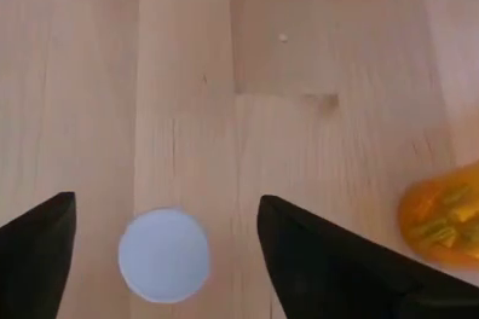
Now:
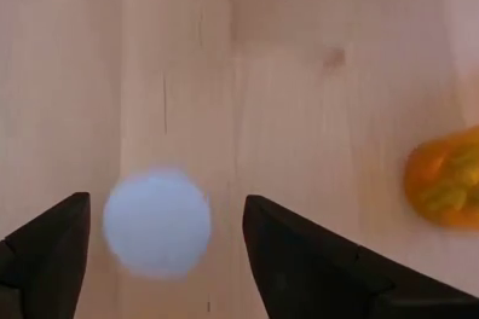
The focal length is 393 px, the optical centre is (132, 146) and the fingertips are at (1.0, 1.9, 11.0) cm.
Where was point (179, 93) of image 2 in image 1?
[186, 133]
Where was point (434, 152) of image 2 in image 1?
[427, 190]
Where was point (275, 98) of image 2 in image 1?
[273, 139]
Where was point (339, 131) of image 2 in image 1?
[334, 169]
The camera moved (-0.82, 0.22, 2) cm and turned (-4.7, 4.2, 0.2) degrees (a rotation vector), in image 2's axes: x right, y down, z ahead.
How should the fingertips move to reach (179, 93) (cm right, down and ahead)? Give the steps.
Match in image 1: (186, 133)
Lens distortion: small
Without the rotation = (186, 133) rotated by (4.7, -4.2, -0.2) degrees = (157, 101)
Shift in x = 157 - 179 = -22 px
Pixels from centre = 157 - 132 = 25 px
Depth = (focal length × move right - pixels from centre × move ahead) / shift = (393 × (-0.82) - 25 × 2) / (-22) = (-322.26 - 50) / (-22) = -372.26 / (-22) = 16.9 cm
Right of the camera = (x - centre x) × depth / focal length = (179 - 132) × 16.9 / 393 = 2.0 cm
Down from the camera = (y - centre y) × depth / focal length = (93 - 146) × 16.9 / 393 = -2.3 cm
From the fingertips = (right, down, depth) - fingertips = (2.0, -2.3, 16.9) - (1.0, 1.9, 11.0) = (1.0, -4.2, 5.9) cm
Between the fingers? no
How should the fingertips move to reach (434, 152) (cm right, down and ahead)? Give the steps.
Match in image 1: (427, 190)
Lens distortion: small
Without the rotation = (427, 190) rotated by (4.7, -4.2, -0.2) degrees = (383, 155)
Shift in x = 383 - 434 = -51 px
Pixels from centre = 383 - 132 = 251 px
Depth = (focal length × move right - pixels from centre × move ahead) / shift = (393 × (-0.82) - 251 × 2) / (-51) = (-322.26 - 502) / (-51) = -824.26 / (-51) = 16.2 cm
Right of the camera ≈ 12.6 cm
Down from the camera ≈ 0.3 cm
From the fingertips = (right, down, depth) - fingertips = (12.6, 0.3, 16.2) - (1.0, 1.9, 11.0) = (11.6, -1.6, 5.2) cm
Between the fingers? no
